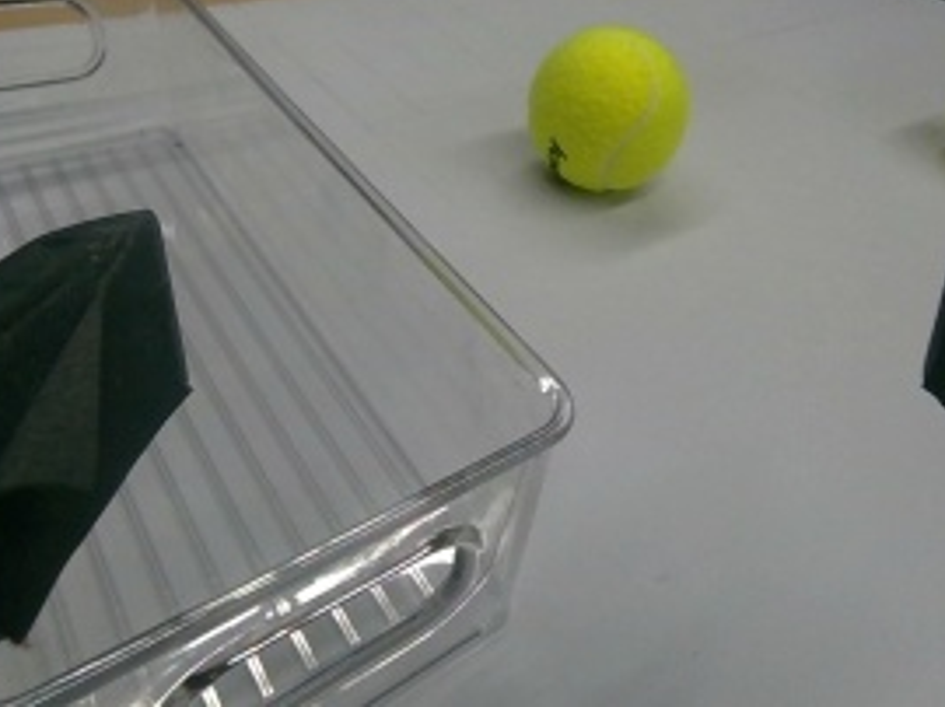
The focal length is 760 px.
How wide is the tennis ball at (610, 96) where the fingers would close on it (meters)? 0.062 meters
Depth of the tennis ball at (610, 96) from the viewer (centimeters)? 28.8 centimeters
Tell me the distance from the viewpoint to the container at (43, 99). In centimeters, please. 28.6 centimeters
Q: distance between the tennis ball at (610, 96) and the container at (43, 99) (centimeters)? 21.5 centimeters
